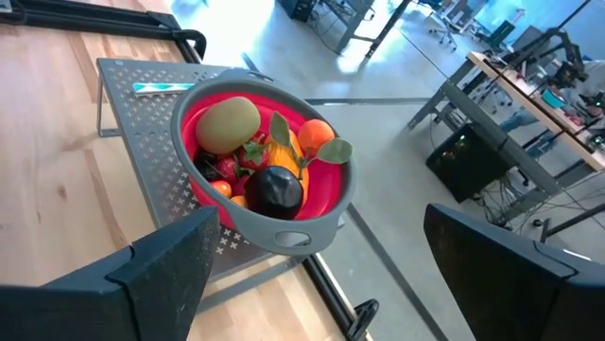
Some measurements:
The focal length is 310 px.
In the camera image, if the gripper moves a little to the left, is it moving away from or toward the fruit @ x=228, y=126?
Toward
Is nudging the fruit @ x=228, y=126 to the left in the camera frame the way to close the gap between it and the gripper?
No
